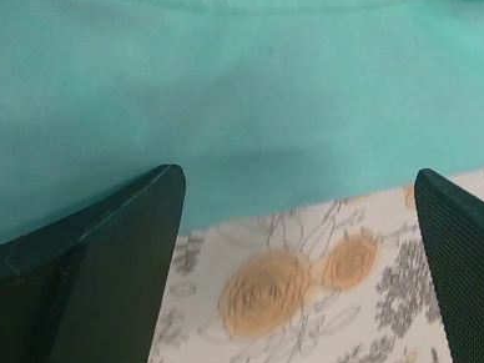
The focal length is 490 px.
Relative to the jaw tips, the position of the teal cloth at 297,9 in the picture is higher.
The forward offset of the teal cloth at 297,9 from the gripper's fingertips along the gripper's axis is 4.5 cm.
